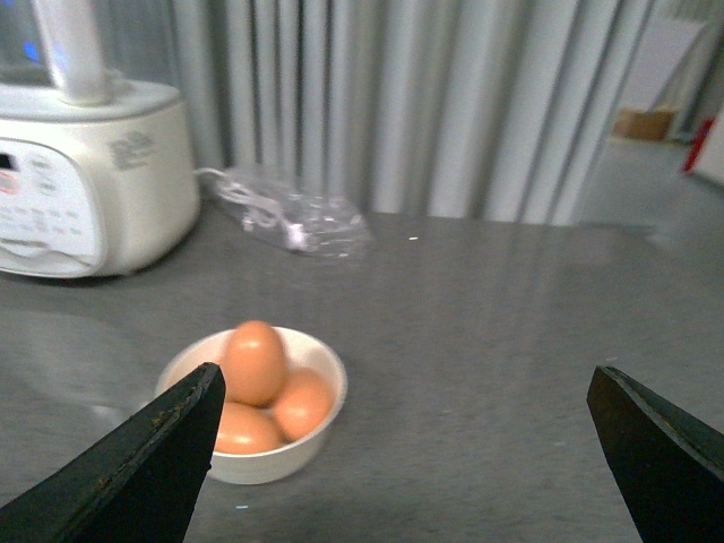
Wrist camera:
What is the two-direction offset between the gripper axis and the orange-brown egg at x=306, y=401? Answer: 0.046 meters to the left and 0.149 meters down.
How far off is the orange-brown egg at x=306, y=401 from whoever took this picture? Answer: 0.296 meters.
